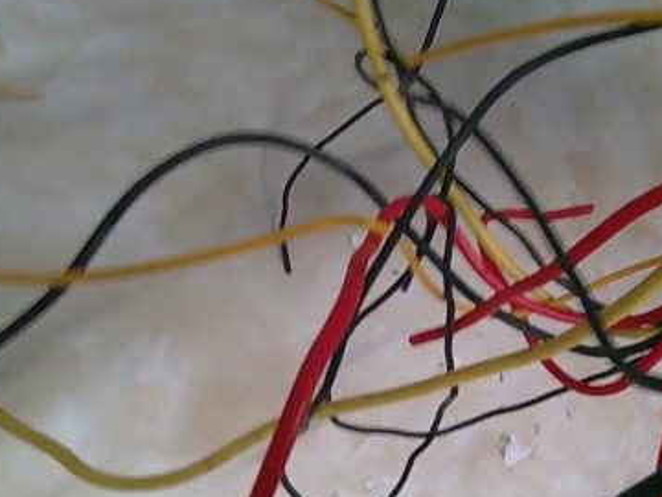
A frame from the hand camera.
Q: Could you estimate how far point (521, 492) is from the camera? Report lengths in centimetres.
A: 25.7
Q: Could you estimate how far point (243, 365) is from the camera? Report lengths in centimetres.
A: 21.8
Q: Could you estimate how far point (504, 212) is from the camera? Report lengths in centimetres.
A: 28.3
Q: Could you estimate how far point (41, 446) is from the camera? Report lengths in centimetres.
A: 18.6
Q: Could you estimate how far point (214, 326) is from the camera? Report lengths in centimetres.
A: 21.7
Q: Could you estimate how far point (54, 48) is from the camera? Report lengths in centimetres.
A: 21.5
